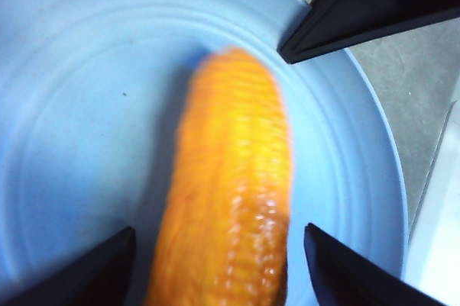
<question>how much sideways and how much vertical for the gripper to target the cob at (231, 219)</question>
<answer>0.2cm right, then 1.3cm up.</answer>
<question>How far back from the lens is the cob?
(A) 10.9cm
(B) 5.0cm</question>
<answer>(A) 10.9cm</answer>
